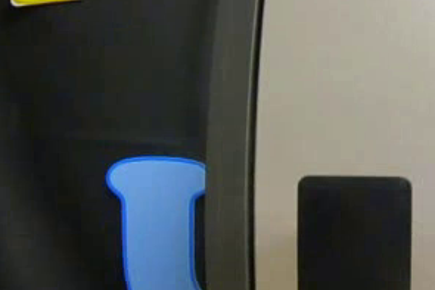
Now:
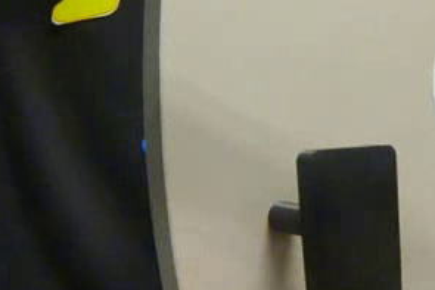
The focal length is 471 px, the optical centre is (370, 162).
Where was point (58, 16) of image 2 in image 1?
out of view
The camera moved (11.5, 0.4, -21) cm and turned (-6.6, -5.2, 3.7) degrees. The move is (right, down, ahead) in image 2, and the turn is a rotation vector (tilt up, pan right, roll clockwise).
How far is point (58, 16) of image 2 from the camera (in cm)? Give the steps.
Match in image 1: out of view, so can't triangulate
Estimated depth: about 79.4 cm
